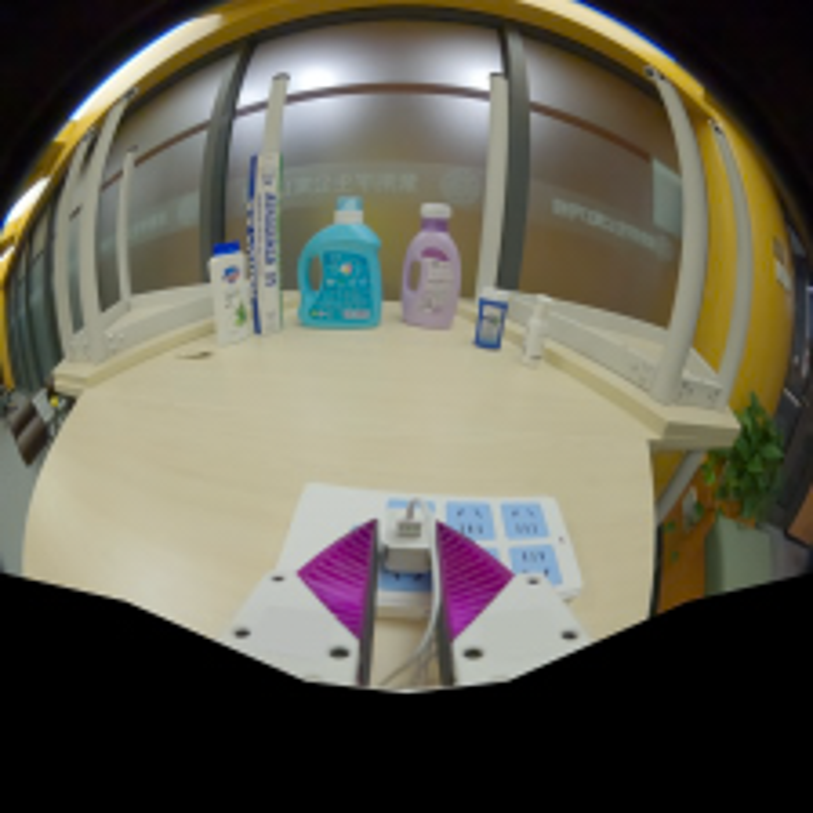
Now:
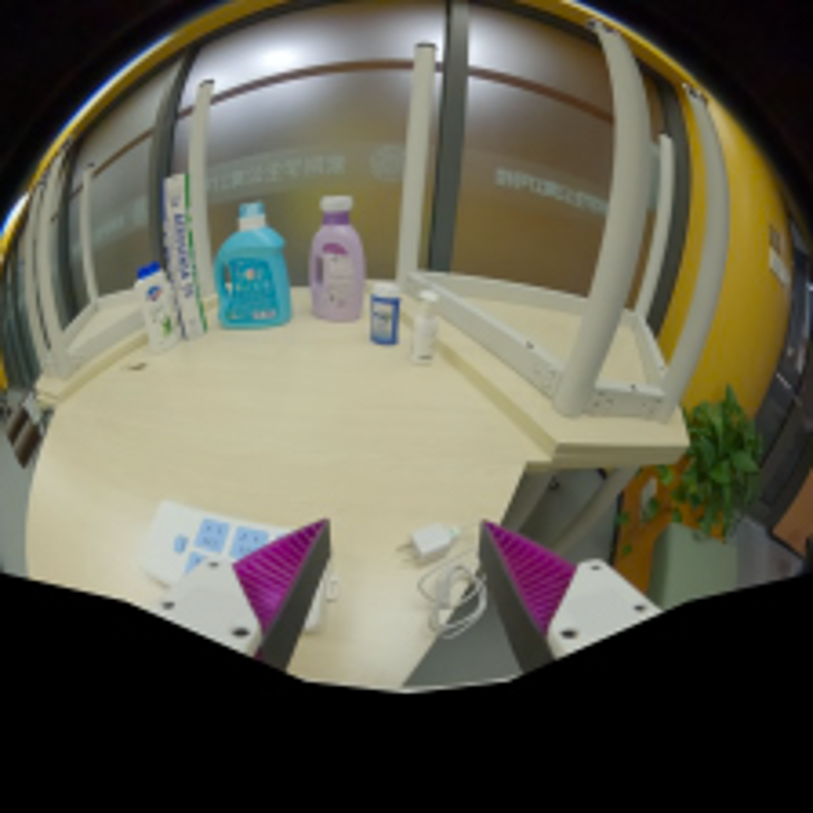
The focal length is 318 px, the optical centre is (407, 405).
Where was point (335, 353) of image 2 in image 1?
[445, 353]
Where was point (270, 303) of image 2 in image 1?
[365, 302]
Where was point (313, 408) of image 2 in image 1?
[451, 395]
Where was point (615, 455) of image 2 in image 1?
[700, 436]
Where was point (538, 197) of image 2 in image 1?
[589, 227]
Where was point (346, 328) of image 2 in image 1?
[442, 335]
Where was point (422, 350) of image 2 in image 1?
[535, 350]
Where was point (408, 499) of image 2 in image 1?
[581, 469]
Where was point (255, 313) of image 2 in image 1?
[346, 312]
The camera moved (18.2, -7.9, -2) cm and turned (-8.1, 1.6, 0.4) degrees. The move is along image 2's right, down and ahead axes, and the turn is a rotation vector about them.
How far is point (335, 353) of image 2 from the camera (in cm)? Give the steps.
In image 1: (445, 353)
Lens distortion: small
Without the rotation = (445, 353) rotated by (8.1, -1.6, -0.4) degrees = (437, 305)
Shift in x = 437 - 335 = 102 px
Pixels from centre = 437 - 407 = 30 px
Depth = (focal length * move right - pixels from centre * move ahead) / shift = (318 * 18.2 - 30 * (-2)) / 102 = (5787.6 - (-60)) / 102 = 5847.6 / 102 = 57.3 cm
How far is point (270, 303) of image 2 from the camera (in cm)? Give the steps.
In image 1: (365, 302)
Lens distortion: too large to triangulate
Depth by eye: about 60.5 cm
